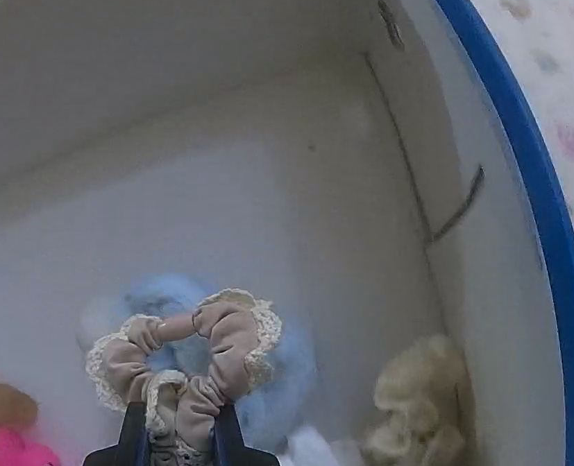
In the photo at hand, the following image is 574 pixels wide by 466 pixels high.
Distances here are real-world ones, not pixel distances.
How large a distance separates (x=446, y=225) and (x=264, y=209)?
8.9cm

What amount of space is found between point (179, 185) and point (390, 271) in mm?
118

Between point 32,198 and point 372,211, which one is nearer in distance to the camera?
point 372,211

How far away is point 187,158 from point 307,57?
3.44 inches

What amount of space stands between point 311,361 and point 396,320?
50mm

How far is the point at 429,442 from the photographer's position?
0.482 ft

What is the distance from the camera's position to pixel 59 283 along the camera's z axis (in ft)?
0.74

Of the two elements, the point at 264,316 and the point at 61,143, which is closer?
the point at 264,316

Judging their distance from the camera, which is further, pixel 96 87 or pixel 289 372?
pixel 96 87

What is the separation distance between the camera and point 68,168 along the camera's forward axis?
247 mm

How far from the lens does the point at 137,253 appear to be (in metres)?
0.22

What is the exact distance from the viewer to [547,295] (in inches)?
3.00

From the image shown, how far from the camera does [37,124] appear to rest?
21.2 centimetres

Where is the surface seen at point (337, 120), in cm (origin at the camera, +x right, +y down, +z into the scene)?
(2.8, -5.8, 21.5)

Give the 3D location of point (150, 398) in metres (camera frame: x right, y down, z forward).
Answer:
(-0.038, 0.047, 0.110)

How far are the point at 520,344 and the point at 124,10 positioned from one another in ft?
0.61

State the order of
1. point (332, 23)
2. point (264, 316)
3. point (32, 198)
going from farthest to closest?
point (32, 198), point (332, 23), point (264, 316)

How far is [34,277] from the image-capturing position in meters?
0.23

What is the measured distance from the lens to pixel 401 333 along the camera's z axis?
0.18 meters

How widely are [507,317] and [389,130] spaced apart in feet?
0.41

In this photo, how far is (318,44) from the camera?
20.9 centimetres

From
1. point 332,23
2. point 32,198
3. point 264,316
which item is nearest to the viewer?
point 264,316

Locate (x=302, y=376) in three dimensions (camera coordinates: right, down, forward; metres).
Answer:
(0.007, 0.054, 0.156)
